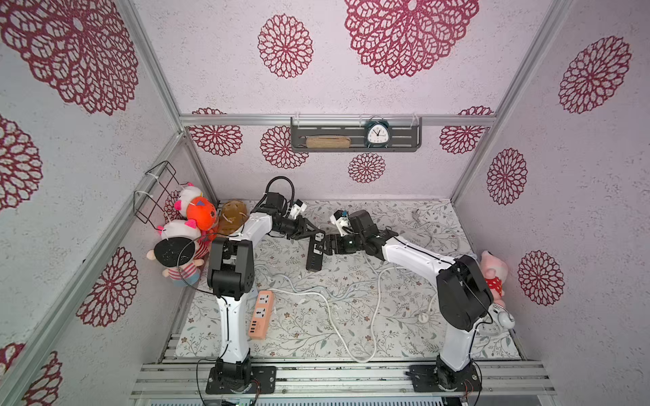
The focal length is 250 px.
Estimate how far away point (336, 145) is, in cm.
91.4
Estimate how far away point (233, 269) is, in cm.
59.1
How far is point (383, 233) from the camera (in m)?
0.703
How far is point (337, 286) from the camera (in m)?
0.952
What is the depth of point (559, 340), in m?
0.733
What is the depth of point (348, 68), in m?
0.829
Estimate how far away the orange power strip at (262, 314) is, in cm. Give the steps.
Opposite edges: (256, 337), (267, 290)
Actual span ≈ 15.8 cm
Span in the image = sqrt((267 - 256)^2 + (337 - 290)^2) = 48 px
Depth = focal length * actual span / span in the image = 250 * 15.8 / 48 = 82.3 cm
